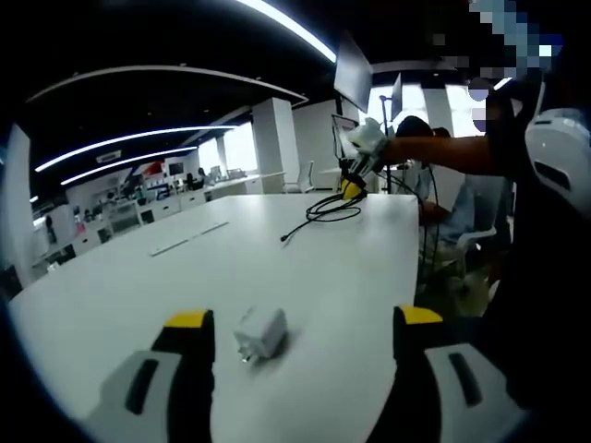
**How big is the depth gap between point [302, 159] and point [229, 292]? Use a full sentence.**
From the viewpoint, point [302, 159] is farther than point [229, 292] by approximately 212 in.

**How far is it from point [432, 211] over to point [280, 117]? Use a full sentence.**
The estimated distance from point [280, 117] to point [432, 211] is 175 in.

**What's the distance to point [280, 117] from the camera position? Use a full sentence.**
Seen from the camera, point [280, 117] lies at a depth of 169 in.

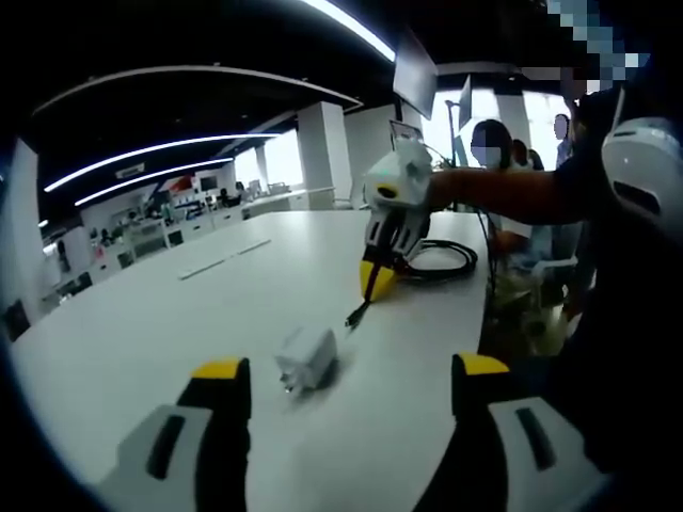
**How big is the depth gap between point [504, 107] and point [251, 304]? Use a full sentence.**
From the viewpoint, point [504, 107] is farther than point [251, 304] by approximately 101 in.

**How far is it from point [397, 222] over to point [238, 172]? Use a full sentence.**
The estimated distance from point [238, 172] to point [397, 222] is 296 in.

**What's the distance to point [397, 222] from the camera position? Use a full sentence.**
Seen from the camera, point [397, 222] lies at a depth of 12 in.

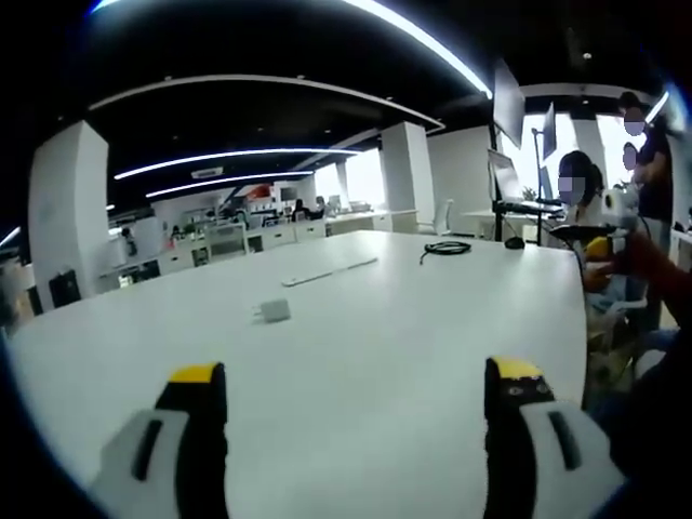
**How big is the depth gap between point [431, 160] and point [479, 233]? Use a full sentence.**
From the viewpoint, point [431, 160] is farther than point [479, 233] by approximately 119 in.

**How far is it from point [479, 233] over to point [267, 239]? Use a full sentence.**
The estimated distance from point [267, 239] to point [479, 233] is 91 in.

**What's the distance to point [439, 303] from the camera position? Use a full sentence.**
Seen from the camera, point [439, 303] lies at a depth of 14 in.

